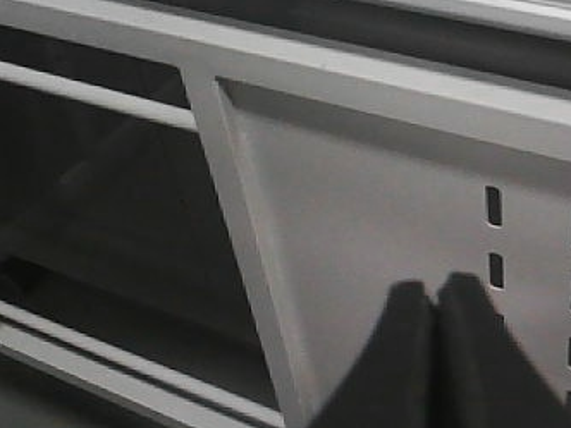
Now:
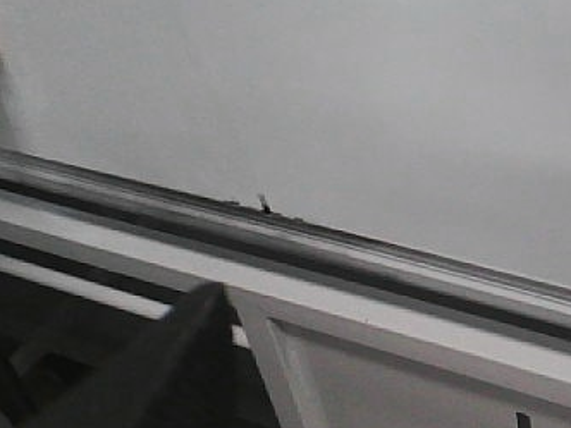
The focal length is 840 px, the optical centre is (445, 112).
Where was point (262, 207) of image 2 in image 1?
out of view
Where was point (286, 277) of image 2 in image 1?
[236, 25]
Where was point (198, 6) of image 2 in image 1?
out of view
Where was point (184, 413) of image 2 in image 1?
on the gripper
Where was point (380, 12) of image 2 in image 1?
out of view
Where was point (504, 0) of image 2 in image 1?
out of view
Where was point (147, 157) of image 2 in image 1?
out of view
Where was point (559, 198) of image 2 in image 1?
out of view
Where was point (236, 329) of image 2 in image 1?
[182, 111]
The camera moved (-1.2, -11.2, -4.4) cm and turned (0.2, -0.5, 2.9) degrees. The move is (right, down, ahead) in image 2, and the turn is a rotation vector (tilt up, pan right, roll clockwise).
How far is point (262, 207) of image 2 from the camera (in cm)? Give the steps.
Same point in image 1: out of view, so can't triangulate
Depth ≈ 37.1 cm
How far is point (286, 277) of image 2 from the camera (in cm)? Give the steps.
Same point in image 1: (236, 25)
Lens distortion: small
Corrected for the turn = (236, 25) rotated by (-0.2, 0.5, -2.9) degrees = (240, 39)
Disparity in y = 39 - 277 = -238 px
Pixels from centre = 39 - 112 = -73 px
Depth = (focal length * move down - pixels from centre * move ahead) / disparity = (840 * (-11.2) - (-73) * (-4.4)) / (-238) = (-9408 - 321.2) / (-238) = -9729.2 / (-238) = 40.9 cm
